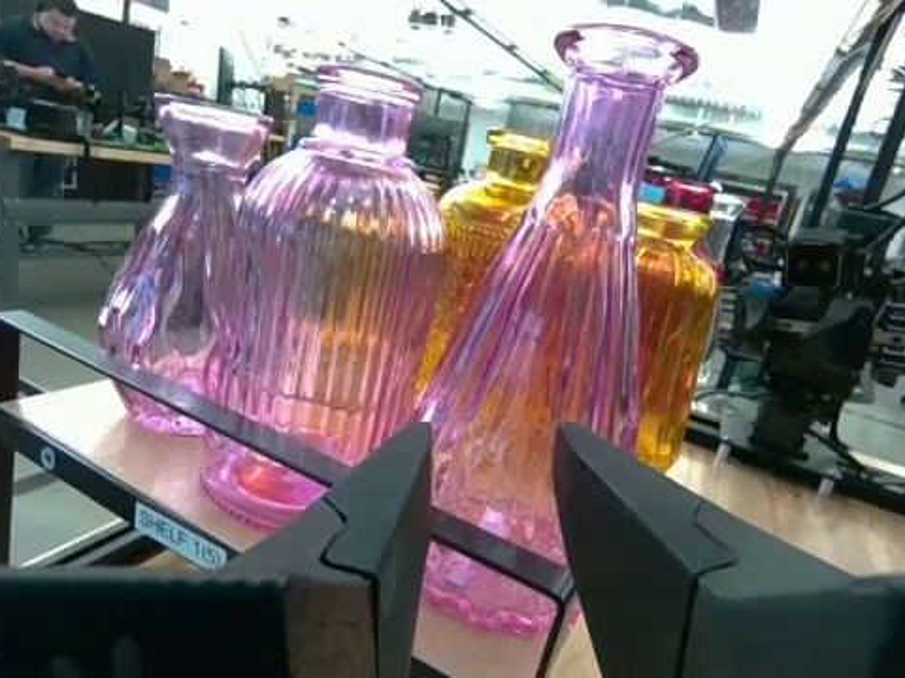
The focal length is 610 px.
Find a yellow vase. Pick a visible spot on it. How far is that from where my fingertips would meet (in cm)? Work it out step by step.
Where the fingertips would meet: at (501, 450), depth ~ 11.0 cm
Yellow vase: at (677, 281), depth ~ 23.0 cm
Ahead = object depth - fingertip depth = 23.0 - 11.0 = 12.0 cm
Right of the fingertips ~ 7.8 cm
Down from the fingertips ~ -4.3 cm
Total distance = sqrt(ahead**2 + right**2 + down**2) = sqrt(12.0**2 + 7.8**2 + (-4.3)**2) = 14.9 cm
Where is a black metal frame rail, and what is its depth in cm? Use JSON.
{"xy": [108, 488], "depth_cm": 18.7}
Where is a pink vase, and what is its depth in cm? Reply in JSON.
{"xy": [159, 319], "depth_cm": 19.6}
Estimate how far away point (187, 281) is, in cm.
19.6
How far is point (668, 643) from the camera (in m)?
0.066
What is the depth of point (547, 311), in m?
0.162
